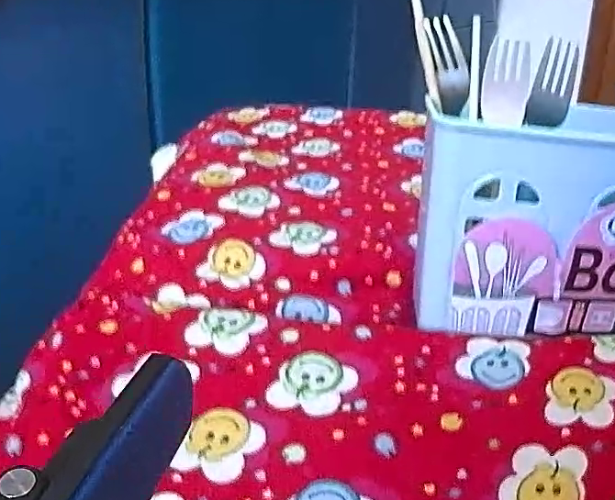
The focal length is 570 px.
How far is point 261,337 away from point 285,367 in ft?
0.079

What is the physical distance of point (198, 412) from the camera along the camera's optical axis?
0.240 m

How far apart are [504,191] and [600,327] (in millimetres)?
99

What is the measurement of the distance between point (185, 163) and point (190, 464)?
0.920ft

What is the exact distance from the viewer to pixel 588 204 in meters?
0.240

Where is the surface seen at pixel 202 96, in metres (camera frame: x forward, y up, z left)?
(0.799, 0.217, 0.159)

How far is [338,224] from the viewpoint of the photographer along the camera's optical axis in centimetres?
37.3

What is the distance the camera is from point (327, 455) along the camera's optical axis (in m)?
0.219

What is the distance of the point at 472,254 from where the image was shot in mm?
260

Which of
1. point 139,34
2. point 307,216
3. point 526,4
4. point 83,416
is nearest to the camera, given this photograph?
point 83,416

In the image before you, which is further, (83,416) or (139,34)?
(139,34)

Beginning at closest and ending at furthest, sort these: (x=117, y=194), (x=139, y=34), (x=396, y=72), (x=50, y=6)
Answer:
(x=50, y=6) → (x=139, y=34) → (x=117, y=194) → (x=396, y=72)

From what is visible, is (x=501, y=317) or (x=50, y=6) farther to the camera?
(x=50, y=6)

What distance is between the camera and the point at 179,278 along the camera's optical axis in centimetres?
33.0

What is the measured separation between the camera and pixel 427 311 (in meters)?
0.290

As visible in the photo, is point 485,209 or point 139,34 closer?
point 485,209

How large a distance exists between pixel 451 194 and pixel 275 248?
129 mm

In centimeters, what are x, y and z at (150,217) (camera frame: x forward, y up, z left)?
(37.4, 2.0, 10.7)

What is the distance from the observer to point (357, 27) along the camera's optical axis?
3.362 feet

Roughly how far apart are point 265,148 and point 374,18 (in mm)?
700

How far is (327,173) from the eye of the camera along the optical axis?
0.437 metres

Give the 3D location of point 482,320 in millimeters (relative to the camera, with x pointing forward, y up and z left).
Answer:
(278, -37, -88)

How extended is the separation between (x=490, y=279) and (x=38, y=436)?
0.731ft
